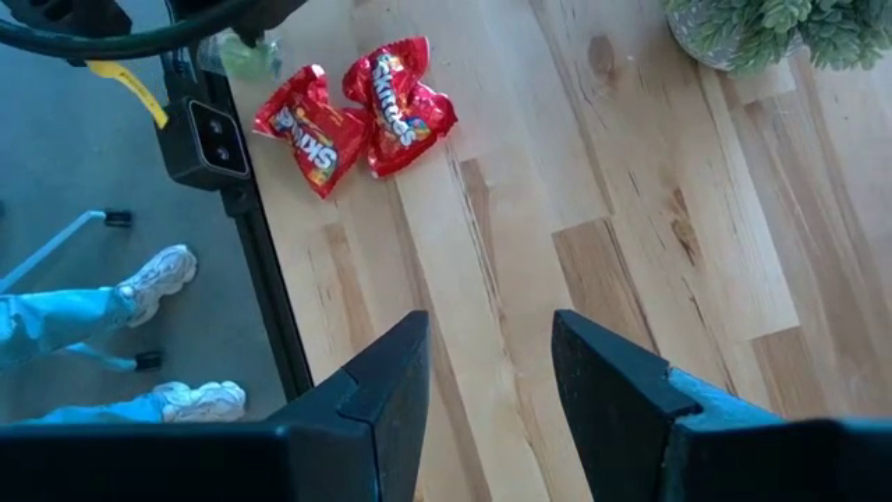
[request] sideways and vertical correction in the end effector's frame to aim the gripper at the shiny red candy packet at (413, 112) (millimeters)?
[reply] It's 38 millimeters left and 37 millimeters up.
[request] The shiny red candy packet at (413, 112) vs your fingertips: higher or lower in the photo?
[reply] The shiny red candy packet at (413, 112) is higher in the photo.
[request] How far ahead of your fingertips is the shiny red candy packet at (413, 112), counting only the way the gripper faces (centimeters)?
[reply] Estimated 20.5 centimeters.
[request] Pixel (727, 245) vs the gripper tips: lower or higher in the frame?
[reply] In the frame, pixel (727, 245) appears higher than the gripper tips.
